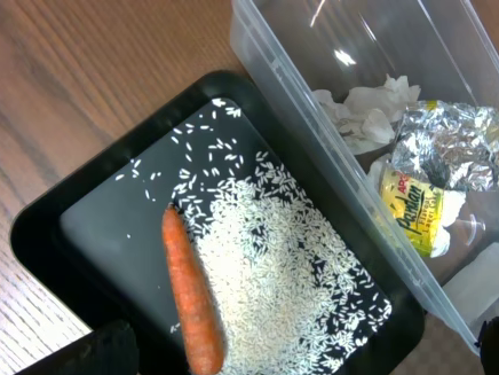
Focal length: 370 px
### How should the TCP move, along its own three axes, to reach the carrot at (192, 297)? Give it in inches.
left 3.3 inches, down 4.2 inches, forward 5.7 inches

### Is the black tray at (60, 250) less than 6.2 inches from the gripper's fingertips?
no

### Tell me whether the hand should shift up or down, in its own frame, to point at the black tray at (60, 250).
down

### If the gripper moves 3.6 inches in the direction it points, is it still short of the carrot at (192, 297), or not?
yes

